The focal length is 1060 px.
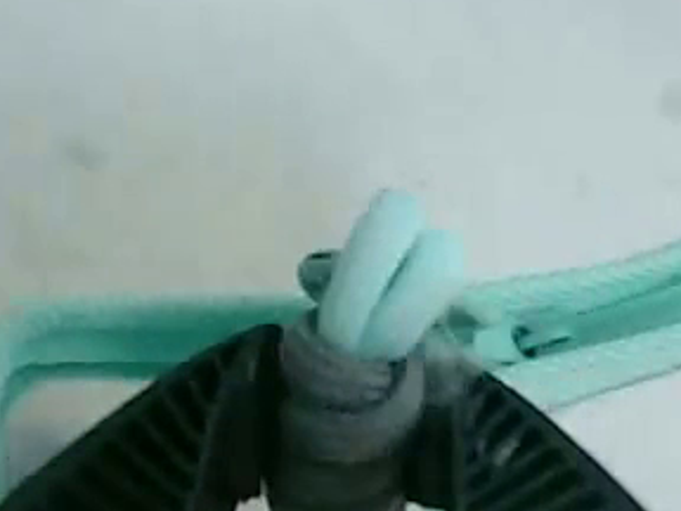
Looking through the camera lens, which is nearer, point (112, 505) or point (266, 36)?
point (112, 505)

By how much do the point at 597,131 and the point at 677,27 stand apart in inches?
2.43

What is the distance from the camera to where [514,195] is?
38.0cm

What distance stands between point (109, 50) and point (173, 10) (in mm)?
28

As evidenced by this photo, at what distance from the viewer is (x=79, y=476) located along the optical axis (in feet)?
0.35

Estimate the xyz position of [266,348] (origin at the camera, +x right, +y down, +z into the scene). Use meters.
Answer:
(-0.009, 0.011, 0.132)

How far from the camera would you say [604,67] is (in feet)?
1.32

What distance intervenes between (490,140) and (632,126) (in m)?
0.06

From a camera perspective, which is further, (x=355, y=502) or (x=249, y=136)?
(x=249, y=136)

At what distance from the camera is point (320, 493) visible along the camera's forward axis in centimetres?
12.9

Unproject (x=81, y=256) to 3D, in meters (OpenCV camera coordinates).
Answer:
(-0.084, 0.000, 0.350)

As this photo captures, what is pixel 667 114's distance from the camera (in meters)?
0.40

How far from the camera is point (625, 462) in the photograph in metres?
0.35

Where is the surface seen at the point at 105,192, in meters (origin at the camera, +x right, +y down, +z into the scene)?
(-0.079, -0.021, 0.358)

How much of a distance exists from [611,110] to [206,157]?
153 millimetres

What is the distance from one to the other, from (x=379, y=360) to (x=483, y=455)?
0.062 feet

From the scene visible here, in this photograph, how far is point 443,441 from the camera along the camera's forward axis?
12.5cm

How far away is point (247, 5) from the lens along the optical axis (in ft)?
1.28

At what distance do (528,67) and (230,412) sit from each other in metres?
0.30

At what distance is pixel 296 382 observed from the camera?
0.12 metres

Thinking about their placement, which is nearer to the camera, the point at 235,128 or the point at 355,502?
the point at 355,502
